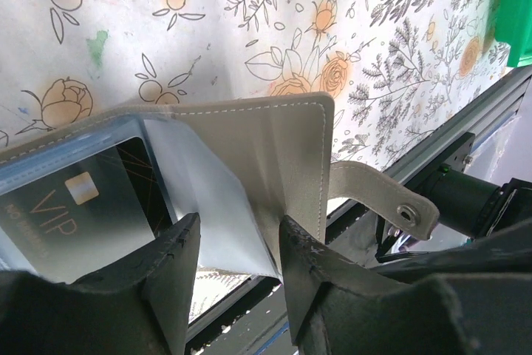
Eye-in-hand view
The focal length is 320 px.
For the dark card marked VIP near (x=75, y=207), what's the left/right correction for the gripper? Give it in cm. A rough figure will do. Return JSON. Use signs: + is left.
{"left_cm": 6}
